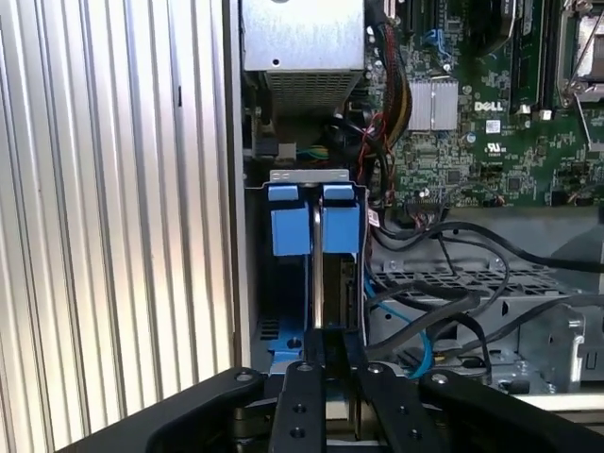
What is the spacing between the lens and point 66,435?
1.252ft

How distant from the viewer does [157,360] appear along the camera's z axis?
1.237ft

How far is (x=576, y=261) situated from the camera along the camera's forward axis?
0.968 ft

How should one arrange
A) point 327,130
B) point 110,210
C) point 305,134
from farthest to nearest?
point 110,210 > point 305,134 > point 327,130

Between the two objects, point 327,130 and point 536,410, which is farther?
point 327,130

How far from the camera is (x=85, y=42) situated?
1.118ft

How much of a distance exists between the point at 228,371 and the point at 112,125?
1.060ft

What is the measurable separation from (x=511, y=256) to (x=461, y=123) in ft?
0.456

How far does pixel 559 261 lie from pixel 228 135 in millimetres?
289

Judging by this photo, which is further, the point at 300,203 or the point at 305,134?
the point at 305,134

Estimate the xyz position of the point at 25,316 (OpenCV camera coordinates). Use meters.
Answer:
(-0.274, 0.085, 0.367)

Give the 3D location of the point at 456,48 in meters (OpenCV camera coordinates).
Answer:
(0.138, -0.164, 0.331)

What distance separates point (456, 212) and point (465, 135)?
7.3 centimetres

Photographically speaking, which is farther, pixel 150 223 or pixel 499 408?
pixel 150 223

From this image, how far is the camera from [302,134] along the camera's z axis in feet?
1.080

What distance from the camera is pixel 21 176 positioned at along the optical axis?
0.352 m

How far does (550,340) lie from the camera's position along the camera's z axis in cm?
24.6

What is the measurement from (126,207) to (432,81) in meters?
0.307

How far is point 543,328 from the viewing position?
10.05 inches

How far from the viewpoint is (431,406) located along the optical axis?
9.4 centimetres

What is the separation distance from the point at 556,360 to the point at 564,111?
0.235 meters

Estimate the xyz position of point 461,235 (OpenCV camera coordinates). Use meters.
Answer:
(0.158, 0.004, 0.367)

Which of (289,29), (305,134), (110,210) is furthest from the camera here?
(110,210)
